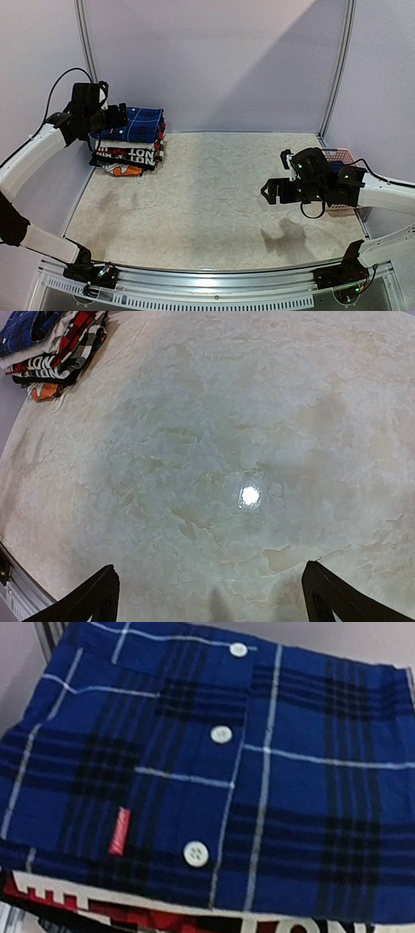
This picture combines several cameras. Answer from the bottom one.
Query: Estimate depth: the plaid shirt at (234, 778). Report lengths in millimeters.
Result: ~257 millimeters.
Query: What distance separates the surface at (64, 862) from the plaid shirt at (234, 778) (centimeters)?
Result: ~10.8 centimeters.
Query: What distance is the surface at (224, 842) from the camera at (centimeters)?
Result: ~24.0 centimeters.
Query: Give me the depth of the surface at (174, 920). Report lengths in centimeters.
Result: ~29.4 centimeters.
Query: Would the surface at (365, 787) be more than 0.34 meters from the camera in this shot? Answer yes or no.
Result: No.
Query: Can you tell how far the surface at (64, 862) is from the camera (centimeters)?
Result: ~24.2 centimeters.
